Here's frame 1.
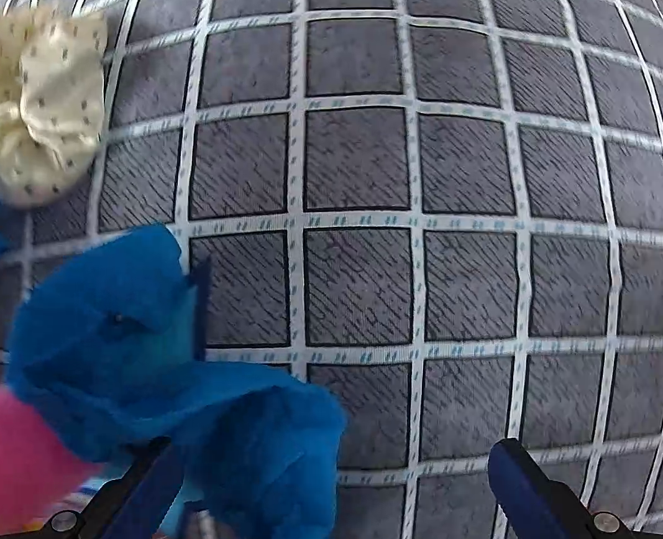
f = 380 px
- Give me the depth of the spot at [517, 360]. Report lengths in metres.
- 0.133 m
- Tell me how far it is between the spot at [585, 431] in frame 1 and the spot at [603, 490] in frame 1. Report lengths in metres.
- 0.039 m
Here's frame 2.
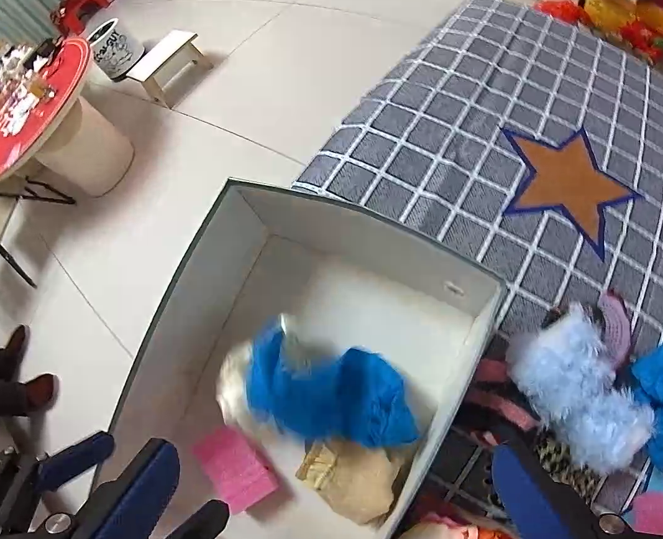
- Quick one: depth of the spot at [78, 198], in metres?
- 1.326 m
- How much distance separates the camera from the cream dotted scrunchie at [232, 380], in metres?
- 0.270 m
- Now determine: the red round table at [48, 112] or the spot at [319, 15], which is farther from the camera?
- The spot at [319, 15]
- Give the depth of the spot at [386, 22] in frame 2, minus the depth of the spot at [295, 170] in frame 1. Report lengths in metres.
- 1.156 m
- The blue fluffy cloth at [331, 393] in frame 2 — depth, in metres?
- 0.258 m
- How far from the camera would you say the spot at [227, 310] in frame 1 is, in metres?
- 0.137 m
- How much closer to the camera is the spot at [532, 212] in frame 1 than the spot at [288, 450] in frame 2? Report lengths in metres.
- 0.156 m
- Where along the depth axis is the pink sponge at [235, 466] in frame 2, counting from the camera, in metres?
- 0.277 m
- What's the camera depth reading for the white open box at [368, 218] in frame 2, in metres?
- 0.250 m
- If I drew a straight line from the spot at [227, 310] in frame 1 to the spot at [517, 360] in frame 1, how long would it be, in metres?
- 0.112 m
